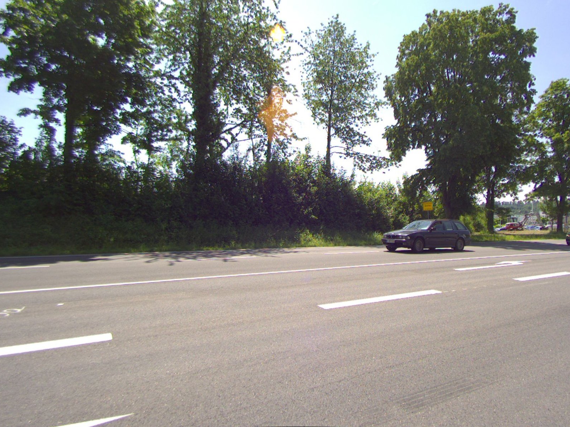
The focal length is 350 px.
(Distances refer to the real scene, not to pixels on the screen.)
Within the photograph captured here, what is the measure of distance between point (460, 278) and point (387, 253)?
485cm

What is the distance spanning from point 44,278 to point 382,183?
2988 centimetres

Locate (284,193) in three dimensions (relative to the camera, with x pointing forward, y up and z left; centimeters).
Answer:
(2343, 126, 0)

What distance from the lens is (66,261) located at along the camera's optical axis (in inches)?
406

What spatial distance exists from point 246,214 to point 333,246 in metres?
7.33

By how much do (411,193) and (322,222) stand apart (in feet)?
29.5

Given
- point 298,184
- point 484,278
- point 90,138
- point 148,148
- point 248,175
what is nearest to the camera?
point 484,278

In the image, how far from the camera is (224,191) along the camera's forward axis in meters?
21.4

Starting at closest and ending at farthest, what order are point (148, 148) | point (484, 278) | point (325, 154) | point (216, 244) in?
point (484, 278), point (216, 244), point (148, 148), point (325, 154)

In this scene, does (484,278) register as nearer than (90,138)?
Yes

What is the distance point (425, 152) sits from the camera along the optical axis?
31.1 m

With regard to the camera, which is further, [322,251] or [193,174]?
[193,174]

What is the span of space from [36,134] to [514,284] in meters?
21.9

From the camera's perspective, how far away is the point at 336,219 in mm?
25616

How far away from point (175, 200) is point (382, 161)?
14.5 metres

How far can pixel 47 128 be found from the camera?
1870 cm

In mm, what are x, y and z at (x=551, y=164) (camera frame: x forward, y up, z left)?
(36948, 5144, -29047)

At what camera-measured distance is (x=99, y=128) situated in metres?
17.9

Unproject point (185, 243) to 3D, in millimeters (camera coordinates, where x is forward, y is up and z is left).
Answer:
(15996, -1323, 4462)

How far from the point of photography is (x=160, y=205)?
62.7ft

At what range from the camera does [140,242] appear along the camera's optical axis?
16981 mm

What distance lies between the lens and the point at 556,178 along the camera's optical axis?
40961 millimetres

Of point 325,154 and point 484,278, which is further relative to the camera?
point 325,154
